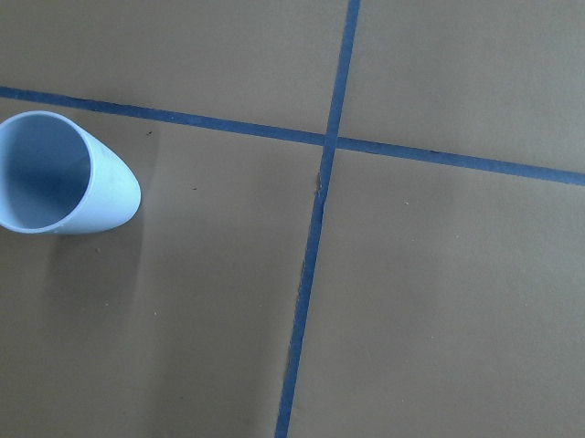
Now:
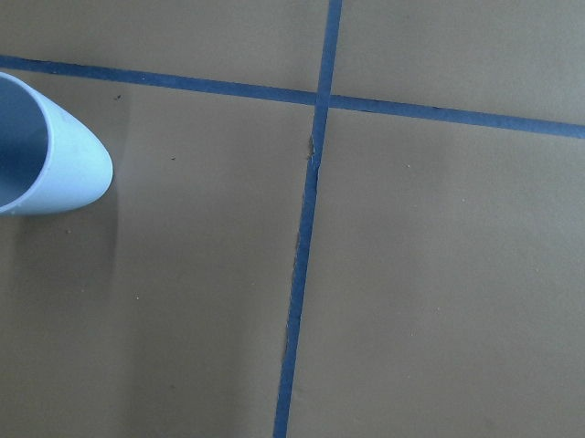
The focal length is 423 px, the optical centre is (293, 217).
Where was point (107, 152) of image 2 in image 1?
[137, 182]
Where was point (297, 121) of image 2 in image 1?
[307, 160]
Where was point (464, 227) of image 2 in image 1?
[458, 262]
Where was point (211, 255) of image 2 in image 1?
[224, 277]
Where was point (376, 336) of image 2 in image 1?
[372, 360]
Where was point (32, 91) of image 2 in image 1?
[77, 127]
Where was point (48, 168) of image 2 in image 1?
[89, 195]
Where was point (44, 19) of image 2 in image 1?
[89, 64]
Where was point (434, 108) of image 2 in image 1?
[432, 151]
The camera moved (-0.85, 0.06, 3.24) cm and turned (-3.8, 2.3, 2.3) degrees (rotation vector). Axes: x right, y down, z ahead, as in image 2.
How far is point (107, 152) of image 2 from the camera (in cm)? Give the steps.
In image 1: (137, 182)
Lens distortion: small
Corrected for the turn = (137, 182) rotated by (3.8, -2.3, -2.3) degrees = (114, 160)
Parallax in y = 160 − 152 = 8 px, too small to triangulate
Depth by eye ≈ 32.4 cm
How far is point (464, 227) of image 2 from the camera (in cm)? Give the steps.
In image 1: (458, 262)
Lens distortion: small
Corrected for the turn = (458, 262) rotated by (3.8, -2.3, -2.3) degrees = (439, 227)
Parallax in x = 439 − 464 = -25 px
Pixels from centre = 439 − 293 = 146 px
Depth = (focal length × move right − pixels from centre × move ahead) / parallax = (423 × (-0.85) − 146 × 3.24) / (-25) = (-359.55 − 473.04) / (-25) = -832.59 / (-25) = 33.3 cm
